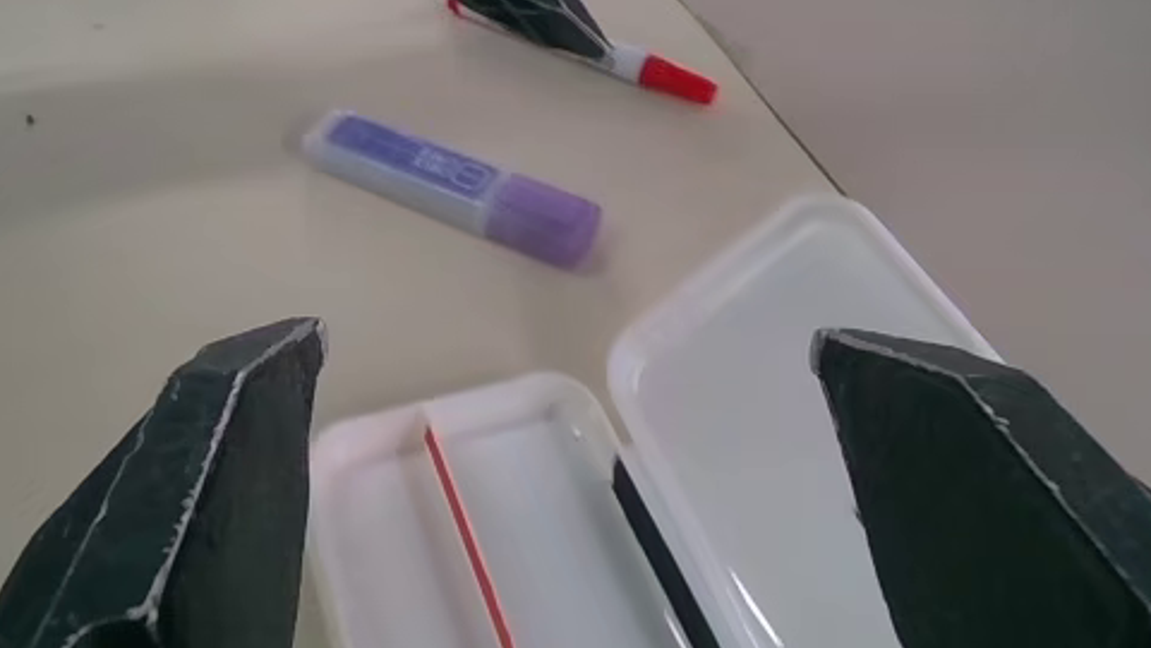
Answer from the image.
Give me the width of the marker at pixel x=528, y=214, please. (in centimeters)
2.5 centimeters.
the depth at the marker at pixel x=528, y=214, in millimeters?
326 millimeters.
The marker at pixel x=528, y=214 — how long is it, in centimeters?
11.2 centimeters.
